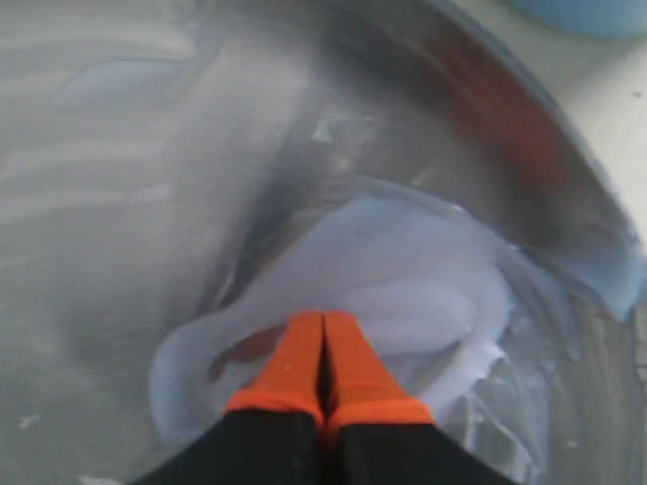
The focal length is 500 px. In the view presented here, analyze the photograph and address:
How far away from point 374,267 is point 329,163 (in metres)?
0.03

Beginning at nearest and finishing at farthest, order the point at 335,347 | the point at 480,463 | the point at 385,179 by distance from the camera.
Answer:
the point at 480,463, the point at 335,347, the point at 385,179

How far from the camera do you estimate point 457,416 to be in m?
0.13

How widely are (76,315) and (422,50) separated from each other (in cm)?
10.0

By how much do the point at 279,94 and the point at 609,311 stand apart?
0.09 meters

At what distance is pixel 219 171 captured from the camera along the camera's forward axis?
0.12 m

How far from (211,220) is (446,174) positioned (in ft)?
0.19

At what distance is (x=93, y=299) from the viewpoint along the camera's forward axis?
0.12 m

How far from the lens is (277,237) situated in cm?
11.8

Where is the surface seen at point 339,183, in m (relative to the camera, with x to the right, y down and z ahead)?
(0.004, -0.009, 0.118)

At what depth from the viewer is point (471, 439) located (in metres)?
0.13

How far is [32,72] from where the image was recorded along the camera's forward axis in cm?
10.6

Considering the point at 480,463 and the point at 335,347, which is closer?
the point at 480,463

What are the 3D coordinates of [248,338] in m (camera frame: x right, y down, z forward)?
(-0.018, 0.029, 0.120)

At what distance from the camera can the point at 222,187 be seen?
0.380 feet

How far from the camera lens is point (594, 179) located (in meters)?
0.12

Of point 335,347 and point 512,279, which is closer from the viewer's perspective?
point 335,347

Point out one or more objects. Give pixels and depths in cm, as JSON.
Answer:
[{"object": "pale bluish-white mass", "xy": [404, 293], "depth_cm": 12.3}]
